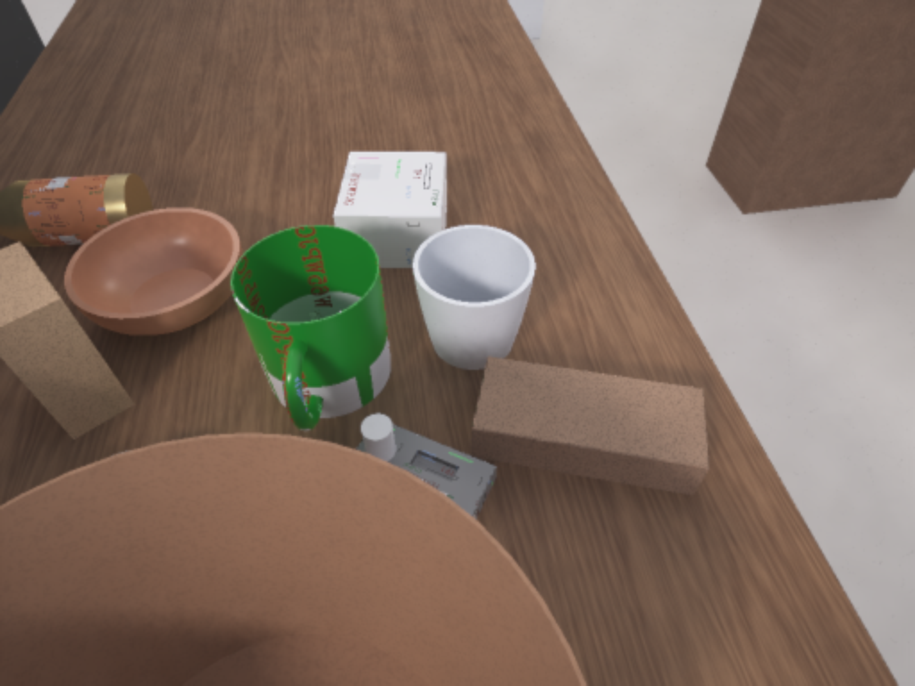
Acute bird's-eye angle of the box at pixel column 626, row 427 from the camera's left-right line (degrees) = 12
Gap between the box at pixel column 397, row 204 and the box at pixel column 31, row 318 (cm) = 18
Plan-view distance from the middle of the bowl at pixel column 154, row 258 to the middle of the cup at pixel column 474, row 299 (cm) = 23
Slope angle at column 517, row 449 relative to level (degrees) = 90
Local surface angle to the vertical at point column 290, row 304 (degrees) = 1
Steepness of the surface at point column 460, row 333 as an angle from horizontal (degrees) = 83
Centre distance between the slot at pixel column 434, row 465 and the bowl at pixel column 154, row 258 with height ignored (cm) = 25
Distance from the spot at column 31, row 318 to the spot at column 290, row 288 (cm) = 14
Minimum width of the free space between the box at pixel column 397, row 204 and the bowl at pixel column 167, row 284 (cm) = 7
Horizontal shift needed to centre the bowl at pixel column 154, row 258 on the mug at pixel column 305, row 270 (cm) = 14
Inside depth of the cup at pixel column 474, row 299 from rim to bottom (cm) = 6
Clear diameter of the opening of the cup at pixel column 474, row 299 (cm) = 7
